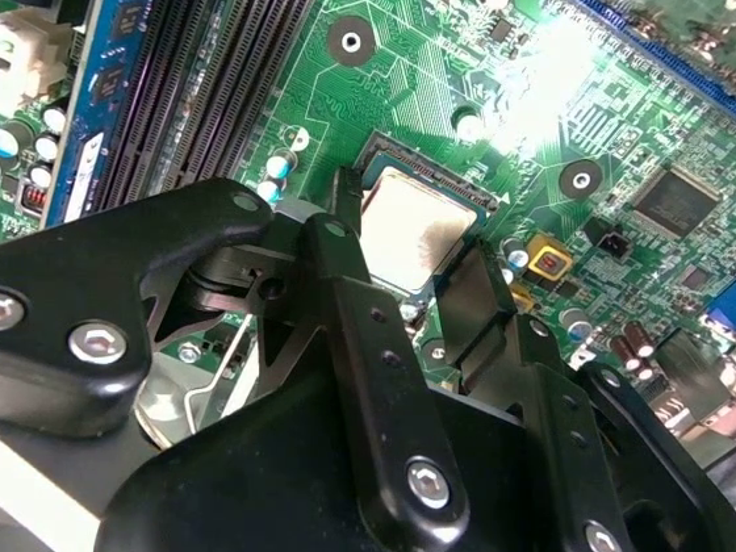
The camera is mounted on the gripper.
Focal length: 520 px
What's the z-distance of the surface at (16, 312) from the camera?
about 0.063m

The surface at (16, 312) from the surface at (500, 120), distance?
about 0.119m

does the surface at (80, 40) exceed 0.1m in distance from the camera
yes

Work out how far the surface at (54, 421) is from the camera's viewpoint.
about 0.062m

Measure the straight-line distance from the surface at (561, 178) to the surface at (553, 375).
about 0.070m

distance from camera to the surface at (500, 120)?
about 0.140m

